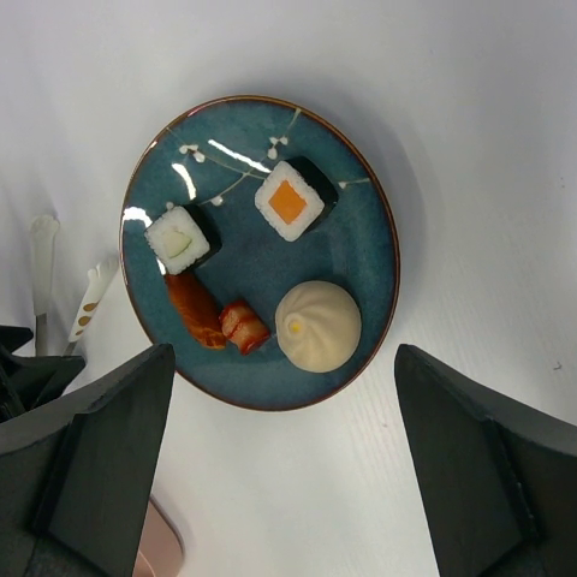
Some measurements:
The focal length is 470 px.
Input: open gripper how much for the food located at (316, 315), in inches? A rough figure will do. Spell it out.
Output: Two inches
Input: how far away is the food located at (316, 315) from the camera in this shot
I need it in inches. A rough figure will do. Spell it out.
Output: Eleven inches
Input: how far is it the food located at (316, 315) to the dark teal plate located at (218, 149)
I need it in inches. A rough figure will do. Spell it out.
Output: Five inches
